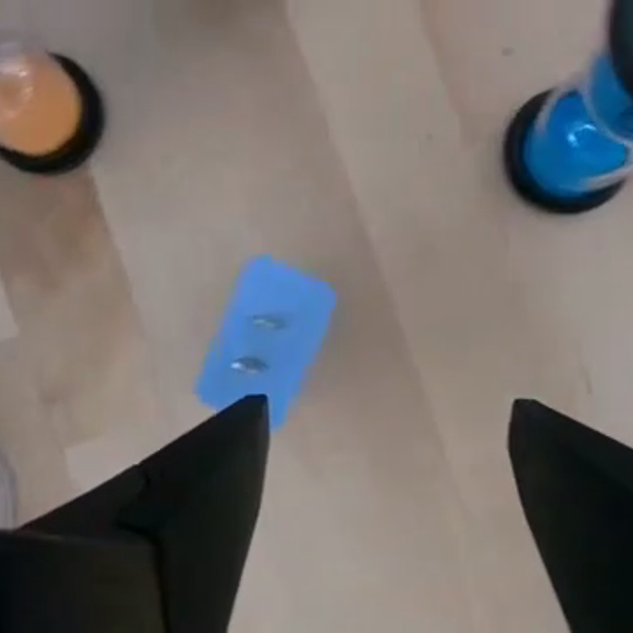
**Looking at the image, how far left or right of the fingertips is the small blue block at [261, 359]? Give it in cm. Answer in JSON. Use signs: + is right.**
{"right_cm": -3.1}

